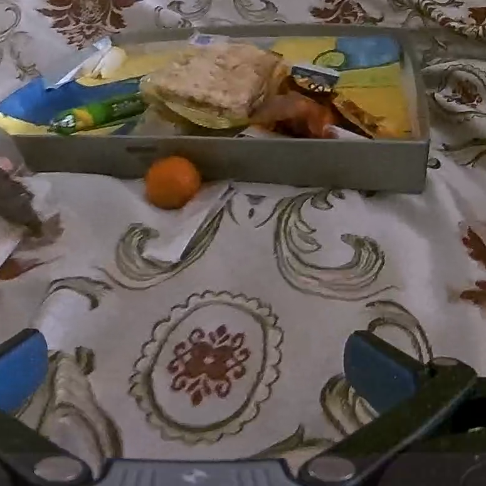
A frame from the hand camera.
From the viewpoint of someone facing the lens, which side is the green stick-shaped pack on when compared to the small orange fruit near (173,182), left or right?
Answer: right
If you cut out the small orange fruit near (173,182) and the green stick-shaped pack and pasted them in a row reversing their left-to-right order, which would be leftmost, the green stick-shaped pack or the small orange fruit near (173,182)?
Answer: the small orange fruit
